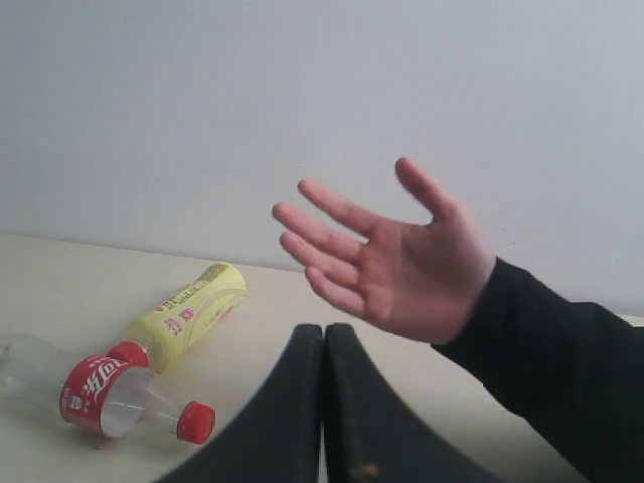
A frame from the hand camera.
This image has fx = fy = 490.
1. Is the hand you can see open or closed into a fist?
The hand is open, with its fingers spread out.
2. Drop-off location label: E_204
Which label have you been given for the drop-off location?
The drop-off location label is E_204.
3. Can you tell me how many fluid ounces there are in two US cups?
Two US cups hold 16 US fluid ounces.
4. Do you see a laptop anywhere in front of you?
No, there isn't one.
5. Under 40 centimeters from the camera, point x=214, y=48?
nope
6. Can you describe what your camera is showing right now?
A clear bottle with a red label and a yellow bottle with a red cap lie on a pale surface, while an open hand in a dark sleeve reaches in from the right and a dark gripper shows at the bottom.
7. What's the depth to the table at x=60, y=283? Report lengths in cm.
70.9 centimeters
